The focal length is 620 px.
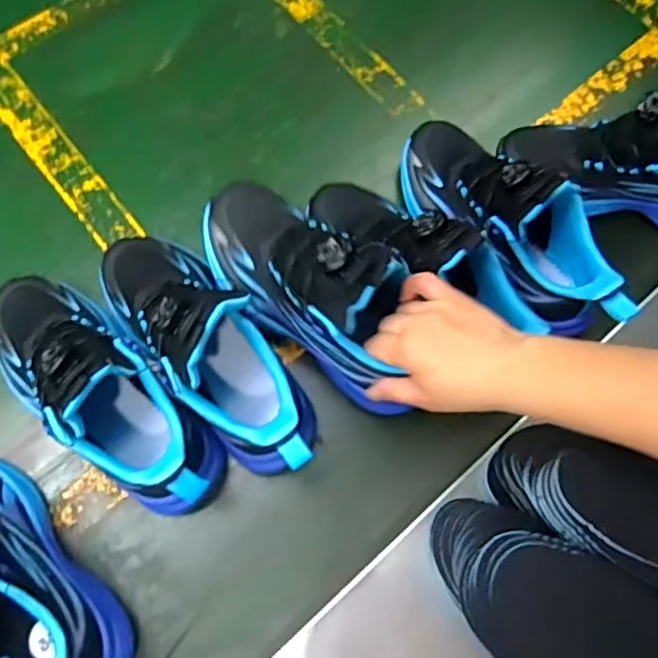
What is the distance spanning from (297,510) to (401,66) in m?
0.452

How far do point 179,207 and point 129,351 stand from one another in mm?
188

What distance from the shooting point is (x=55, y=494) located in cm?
50.8

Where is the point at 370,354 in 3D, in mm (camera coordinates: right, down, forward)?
(29, 15, 430)

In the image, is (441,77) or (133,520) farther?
(441,77)

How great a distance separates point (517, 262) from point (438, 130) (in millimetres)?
162

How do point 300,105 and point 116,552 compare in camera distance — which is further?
point 300,105

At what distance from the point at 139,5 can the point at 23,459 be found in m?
0.471

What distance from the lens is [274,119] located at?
2.018 ft

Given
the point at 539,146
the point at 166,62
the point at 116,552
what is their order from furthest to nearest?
the point at 166,62 → the point at 539,146 → the point at 116,552

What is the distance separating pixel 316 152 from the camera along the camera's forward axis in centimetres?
60.8

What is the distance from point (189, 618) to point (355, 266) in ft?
0.969

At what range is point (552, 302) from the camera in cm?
48.4

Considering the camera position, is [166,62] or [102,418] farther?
[166,62]

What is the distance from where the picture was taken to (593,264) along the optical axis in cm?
49.3

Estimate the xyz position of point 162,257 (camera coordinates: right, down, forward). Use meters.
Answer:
(-0.137, -0.062, 0.517)

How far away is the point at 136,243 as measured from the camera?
52.3cm

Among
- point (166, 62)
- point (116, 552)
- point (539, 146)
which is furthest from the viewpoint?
point (166, 62)

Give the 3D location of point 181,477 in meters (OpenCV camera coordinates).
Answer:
(-0.095, 0.093, 0.419)

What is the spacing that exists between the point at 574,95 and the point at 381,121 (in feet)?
0.695

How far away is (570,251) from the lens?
1.703 ft

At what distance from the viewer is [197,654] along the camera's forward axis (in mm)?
496

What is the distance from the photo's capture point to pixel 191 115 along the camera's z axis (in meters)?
0.603
